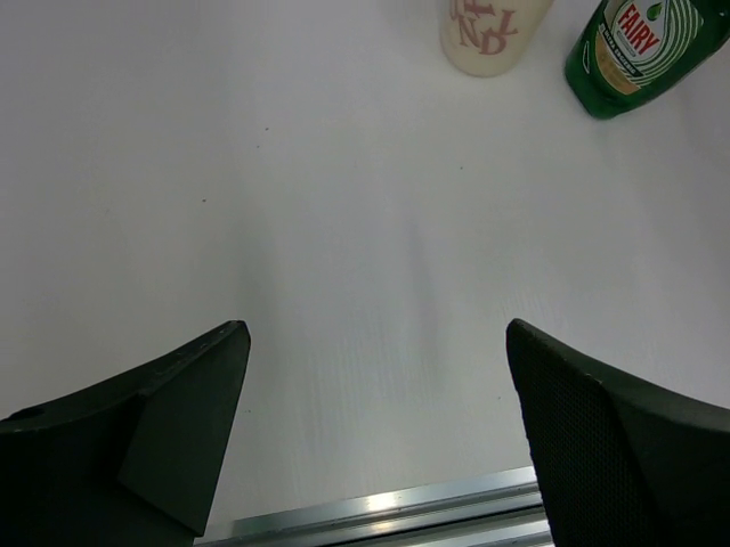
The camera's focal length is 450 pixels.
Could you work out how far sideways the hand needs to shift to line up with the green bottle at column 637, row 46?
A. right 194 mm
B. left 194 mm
A.
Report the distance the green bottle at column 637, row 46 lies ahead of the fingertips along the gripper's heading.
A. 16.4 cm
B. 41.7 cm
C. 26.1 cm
C.
